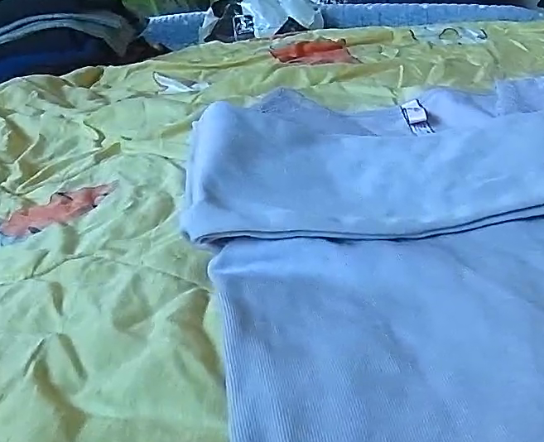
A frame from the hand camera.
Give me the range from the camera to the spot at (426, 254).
about 0.253 m

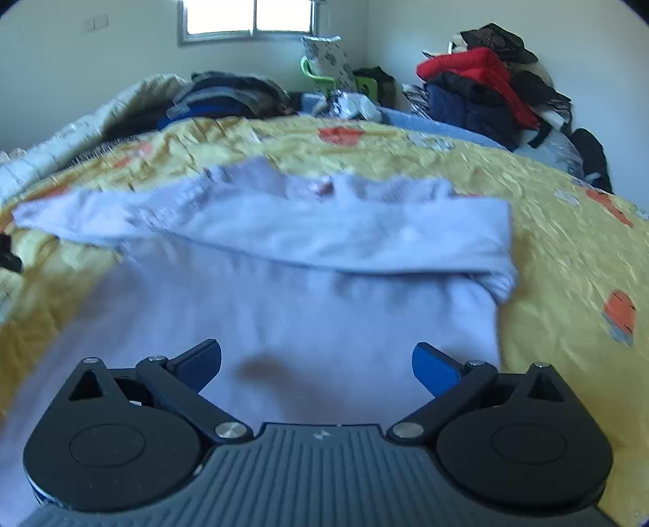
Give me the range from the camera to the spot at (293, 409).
about 0.140 m

